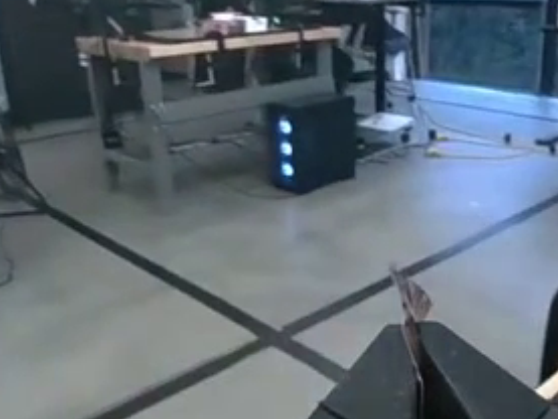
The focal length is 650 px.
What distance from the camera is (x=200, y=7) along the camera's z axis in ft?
13.113

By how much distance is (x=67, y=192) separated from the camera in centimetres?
402.5

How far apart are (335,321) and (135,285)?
2.931ft

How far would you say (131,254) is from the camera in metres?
3.064

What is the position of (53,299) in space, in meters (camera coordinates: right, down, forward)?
(-0.884, 0.360, 2.700)

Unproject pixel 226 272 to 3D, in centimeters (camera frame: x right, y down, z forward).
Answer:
(-21.3, 27.0, 279.7)

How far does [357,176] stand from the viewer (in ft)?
13.080

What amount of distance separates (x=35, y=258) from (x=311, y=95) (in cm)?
177.6

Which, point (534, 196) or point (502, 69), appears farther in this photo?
point (502, 69)

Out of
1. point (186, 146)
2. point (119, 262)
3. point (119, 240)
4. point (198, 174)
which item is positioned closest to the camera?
point (119, 262)

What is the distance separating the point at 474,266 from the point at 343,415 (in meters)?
2.715

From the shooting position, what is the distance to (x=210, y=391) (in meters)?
2.009

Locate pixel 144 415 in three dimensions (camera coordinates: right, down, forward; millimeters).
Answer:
(-385, 599, 1922)

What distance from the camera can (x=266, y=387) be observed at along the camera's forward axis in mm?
1991

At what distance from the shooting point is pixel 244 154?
4566mm

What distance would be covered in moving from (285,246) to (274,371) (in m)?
1.004

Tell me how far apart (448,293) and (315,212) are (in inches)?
43.70

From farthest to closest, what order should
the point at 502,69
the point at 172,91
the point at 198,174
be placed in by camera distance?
1. the point at 502,69
2. the point at 198,174
3. the point at 172,91

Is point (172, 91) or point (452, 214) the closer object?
point (452, 214)

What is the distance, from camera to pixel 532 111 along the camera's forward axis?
497.5cm

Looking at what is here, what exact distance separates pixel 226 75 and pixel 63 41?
207.7 cm

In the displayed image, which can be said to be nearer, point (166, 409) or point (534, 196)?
point (166, 409)

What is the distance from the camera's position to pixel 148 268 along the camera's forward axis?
2.907m
